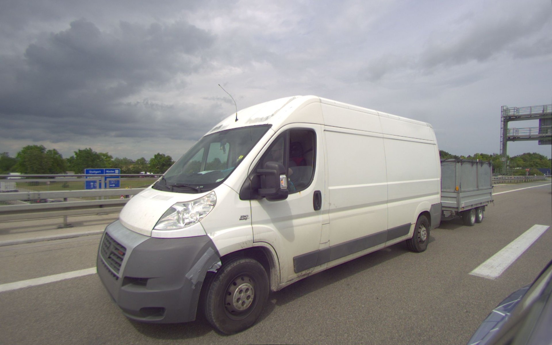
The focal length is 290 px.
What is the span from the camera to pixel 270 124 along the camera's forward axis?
3.55 metres

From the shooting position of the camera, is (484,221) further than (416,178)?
Yes

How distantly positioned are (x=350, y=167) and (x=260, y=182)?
148cm

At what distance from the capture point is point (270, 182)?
9.48 feet

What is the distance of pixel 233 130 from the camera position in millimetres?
4311

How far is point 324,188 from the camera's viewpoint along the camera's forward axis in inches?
133

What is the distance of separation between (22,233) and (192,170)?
187 inches

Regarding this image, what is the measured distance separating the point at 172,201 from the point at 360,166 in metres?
2.47

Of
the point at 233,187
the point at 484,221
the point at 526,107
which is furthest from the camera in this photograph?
the point at 526,107

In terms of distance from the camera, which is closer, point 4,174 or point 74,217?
point 4,174

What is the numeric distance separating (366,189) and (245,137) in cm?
210

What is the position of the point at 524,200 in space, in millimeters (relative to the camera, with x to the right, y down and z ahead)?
(12594, 1494, 14242)

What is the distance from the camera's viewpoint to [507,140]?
42.0 metres

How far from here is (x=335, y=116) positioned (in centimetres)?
370

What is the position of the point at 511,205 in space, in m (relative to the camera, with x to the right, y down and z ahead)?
(10.33, 1.48, 12.31)

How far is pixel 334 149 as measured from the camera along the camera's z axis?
3575 millimetres

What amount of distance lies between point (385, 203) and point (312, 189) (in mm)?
1624

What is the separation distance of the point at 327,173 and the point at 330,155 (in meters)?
0.24

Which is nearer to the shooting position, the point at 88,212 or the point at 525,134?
the point at 88,212

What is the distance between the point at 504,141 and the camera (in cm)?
4182

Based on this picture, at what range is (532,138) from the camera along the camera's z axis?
132ft

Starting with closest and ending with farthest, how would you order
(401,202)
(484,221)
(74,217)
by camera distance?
1. (401,202)
2. (74,217)
3. (484,221)

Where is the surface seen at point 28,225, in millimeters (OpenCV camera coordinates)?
(-5622, 1255, 6575)
